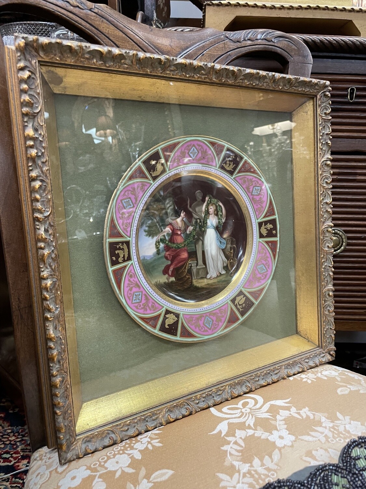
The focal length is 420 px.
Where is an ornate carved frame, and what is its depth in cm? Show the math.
Pixel: (48, 240)
Opposite edges: (110, 49), (174, 419)
Apparent span = sqrt((174 - 110)^2 + (419 - 49)^2) = 375 px
Physical span ≈ 40.0 cm
Depth = focal length * physical span / apparent span = 420 * 40.0 / 375 = 44.8 cm
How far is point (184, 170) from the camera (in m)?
0.537
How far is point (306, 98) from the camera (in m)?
0.607
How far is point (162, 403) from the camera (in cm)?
50.3
